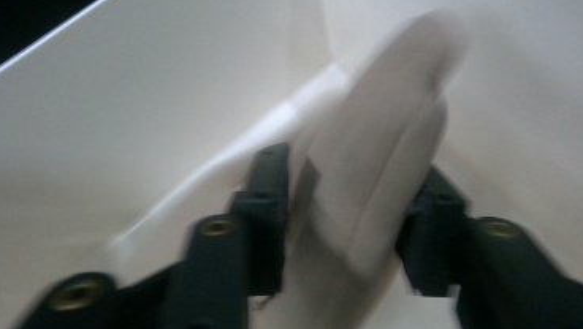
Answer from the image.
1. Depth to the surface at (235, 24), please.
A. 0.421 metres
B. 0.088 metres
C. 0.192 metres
C
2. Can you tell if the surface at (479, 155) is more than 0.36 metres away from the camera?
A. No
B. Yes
A
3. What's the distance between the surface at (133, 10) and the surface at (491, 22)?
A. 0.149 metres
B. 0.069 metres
A
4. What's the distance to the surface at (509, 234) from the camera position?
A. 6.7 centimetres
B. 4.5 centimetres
A
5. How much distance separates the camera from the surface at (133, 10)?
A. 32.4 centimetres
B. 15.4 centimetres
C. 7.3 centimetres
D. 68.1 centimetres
B
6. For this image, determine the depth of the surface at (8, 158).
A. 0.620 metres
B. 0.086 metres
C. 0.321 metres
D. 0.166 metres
D
